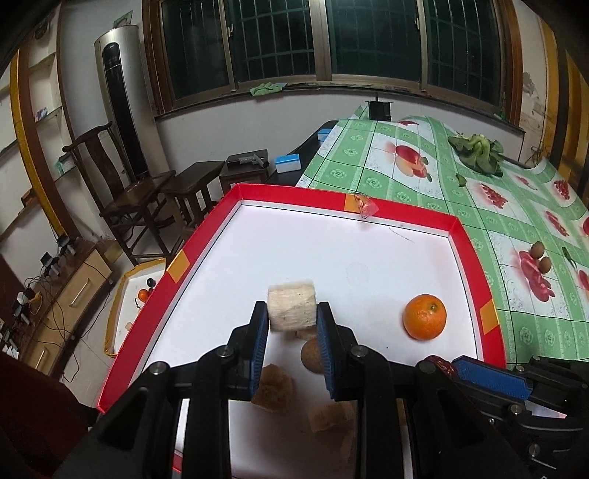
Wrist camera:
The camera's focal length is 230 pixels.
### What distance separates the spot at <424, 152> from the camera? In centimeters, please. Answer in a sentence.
Looking through the camera, the spot at <424, 152> is about 35.3 centimeters away.

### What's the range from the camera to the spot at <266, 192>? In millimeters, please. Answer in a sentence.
In camera coordinates, the spot at <266, 192> has a depth of 249 millimeters.

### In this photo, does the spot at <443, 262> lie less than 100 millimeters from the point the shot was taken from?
No.

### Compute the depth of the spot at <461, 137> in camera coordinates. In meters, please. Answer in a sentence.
The range from the camera to the spot at <461, 137> is 0.391 meters.

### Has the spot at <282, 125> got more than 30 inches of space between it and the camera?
Yes.

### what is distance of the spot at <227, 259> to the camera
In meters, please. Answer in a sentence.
The spot at <227, 259> is at a depth of 0.202 meters.

